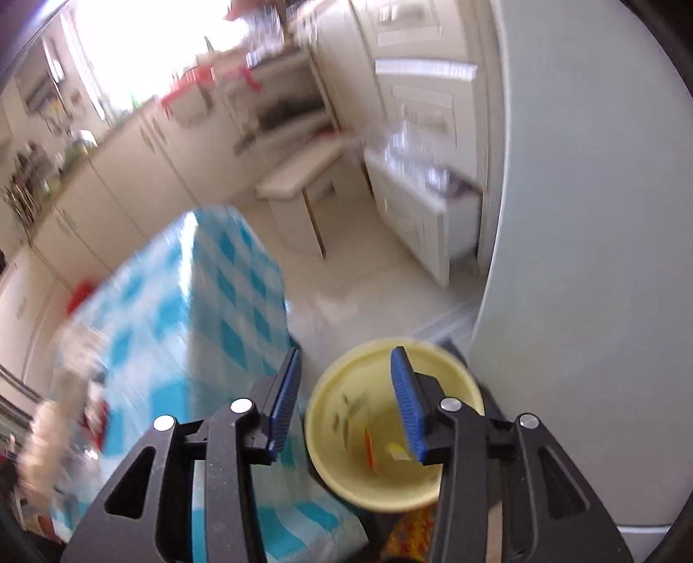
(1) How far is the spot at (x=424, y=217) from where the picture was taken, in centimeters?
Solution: Roughly 49.1cm
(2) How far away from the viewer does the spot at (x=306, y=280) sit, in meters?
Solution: Roughly 0.825m
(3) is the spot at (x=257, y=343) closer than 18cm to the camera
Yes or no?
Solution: No
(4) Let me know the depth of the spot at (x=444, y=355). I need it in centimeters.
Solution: Roughly 31.1cm
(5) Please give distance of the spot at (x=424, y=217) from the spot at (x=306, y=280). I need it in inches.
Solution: Roughly 17.6in
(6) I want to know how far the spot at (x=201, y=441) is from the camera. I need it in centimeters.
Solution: Roughly 6.2cm
